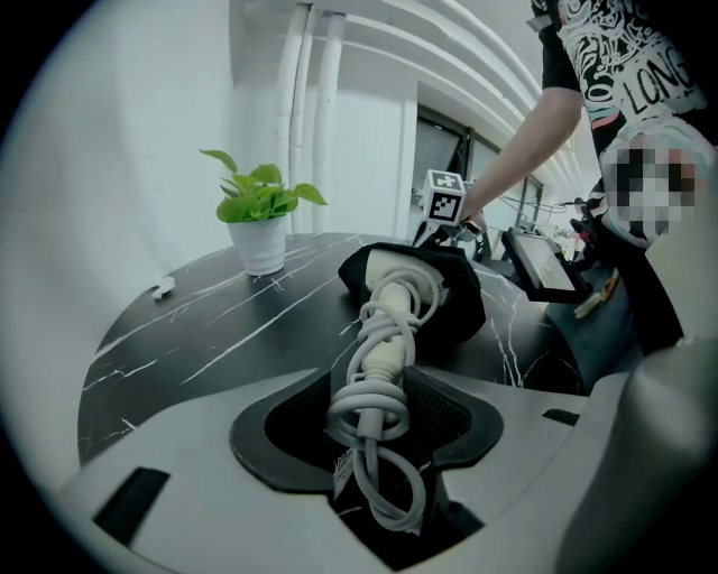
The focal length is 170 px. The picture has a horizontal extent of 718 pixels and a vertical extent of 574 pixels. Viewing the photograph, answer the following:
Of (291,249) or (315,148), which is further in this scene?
(315,148)

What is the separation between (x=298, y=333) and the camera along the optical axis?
0.167 m

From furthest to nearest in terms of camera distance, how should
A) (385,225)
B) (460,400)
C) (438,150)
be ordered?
(438,150) → (385,225) → (460,400)

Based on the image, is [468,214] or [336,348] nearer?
[336,348]

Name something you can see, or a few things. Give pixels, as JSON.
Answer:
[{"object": "white hair dryer", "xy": [387, 321]}]

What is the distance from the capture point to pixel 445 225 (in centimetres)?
30.1

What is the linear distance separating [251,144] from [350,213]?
2.259 feet

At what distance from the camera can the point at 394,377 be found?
0.299ft

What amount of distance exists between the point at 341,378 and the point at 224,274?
1.028ft

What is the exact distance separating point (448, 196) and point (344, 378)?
31.0 centimetres

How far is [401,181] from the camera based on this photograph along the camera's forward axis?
1036mm

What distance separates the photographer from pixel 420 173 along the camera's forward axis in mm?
1483

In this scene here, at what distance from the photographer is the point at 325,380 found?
3.25 inches

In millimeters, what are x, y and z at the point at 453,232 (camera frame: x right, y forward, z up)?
(185, 308, 108)

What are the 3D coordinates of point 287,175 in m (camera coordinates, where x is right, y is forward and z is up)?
(-0.333, 0.650, 0.500)

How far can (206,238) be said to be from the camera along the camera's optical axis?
0.493 meters

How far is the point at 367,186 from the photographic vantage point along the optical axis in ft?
3.196

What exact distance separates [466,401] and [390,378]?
45 mm
